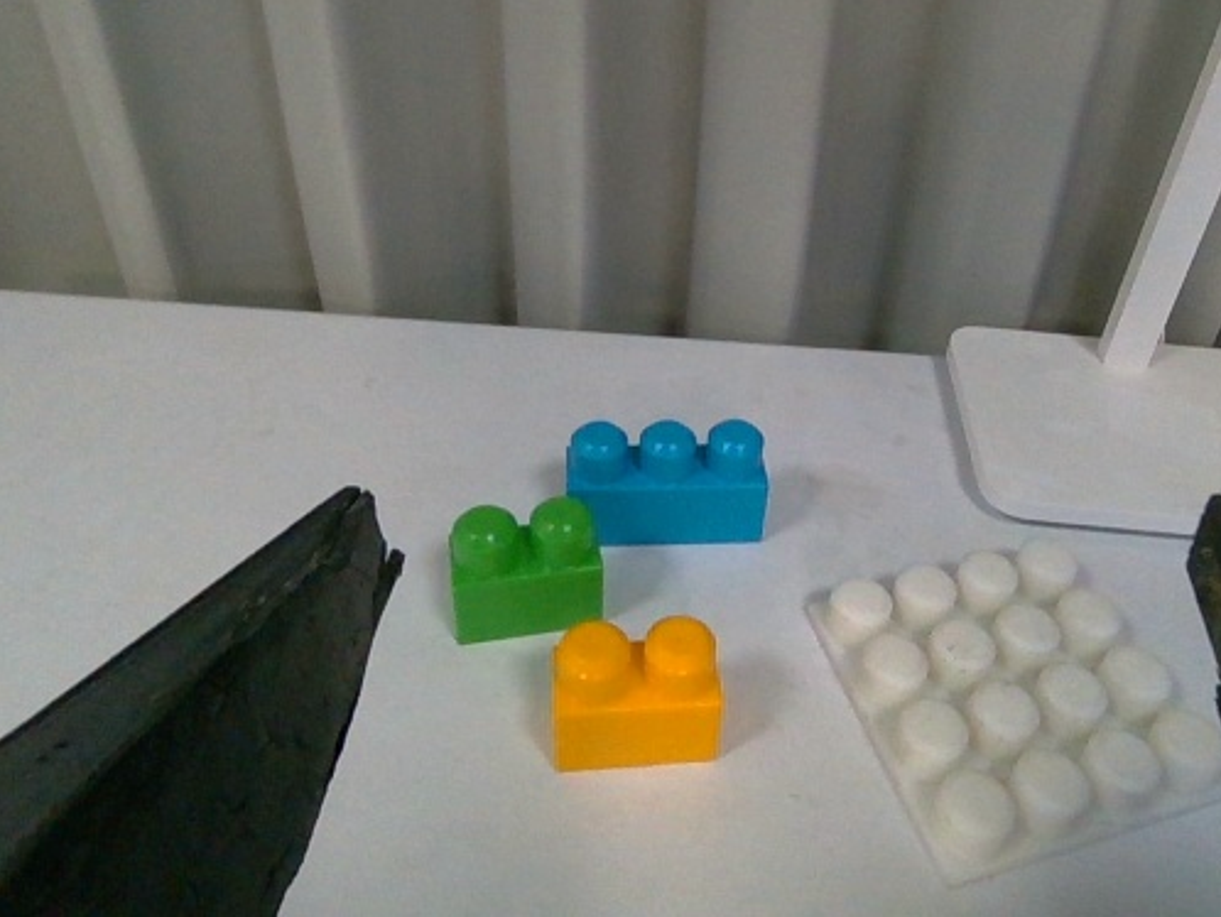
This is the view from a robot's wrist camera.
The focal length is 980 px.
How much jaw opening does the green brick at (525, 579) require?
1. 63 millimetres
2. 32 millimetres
1.
